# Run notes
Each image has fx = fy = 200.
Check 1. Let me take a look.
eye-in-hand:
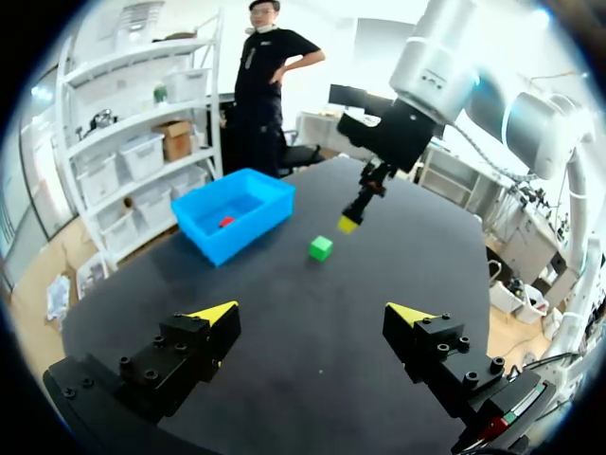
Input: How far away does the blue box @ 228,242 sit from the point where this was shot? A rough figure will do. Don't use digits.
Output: three hundred twenty-seven millimetres
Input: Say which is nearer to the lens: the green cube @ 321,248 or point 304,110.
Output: the green cube @ 321,248
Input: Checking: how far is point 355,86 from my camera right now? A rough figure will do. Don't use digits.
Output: two thousand four hundred seventy-five millimetres
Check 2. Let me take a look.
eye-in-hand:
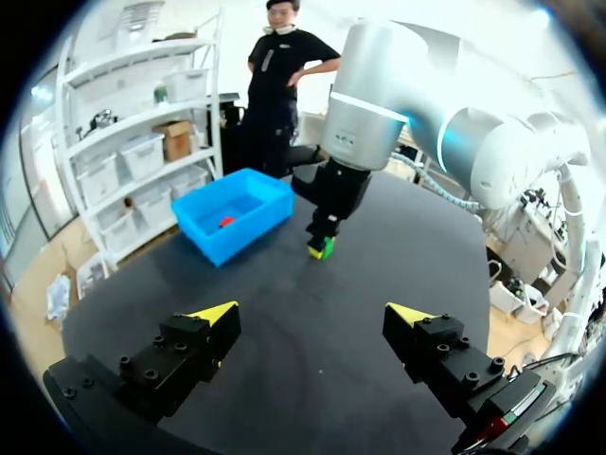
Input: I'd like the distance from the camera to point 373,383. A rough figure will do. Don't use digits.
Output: two hundred four millimetres
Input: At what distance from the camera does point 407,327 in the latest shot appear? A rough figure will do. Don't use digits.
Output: seventy-eight millimetres
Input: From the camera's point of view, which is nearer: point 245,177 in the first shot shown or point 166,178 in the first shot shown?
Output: point 245,177 in the first shot shown
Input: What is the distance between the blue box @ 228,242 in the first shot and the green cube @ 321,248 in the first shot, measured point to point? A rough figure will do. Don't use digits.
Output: one hundred sixty-five millimetres
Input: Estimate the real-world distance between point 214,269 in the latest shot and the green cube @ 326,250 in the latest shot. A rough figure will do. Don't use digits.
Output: two hundred seven millimetres
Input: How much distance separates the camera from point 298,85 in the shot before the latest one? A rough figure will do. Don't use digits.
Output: two thousand one hundred eighty millimetres
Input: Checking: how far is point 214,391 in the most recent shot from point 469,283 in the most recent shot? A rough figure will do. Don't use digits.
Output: five hundred thirty-eight millimetres
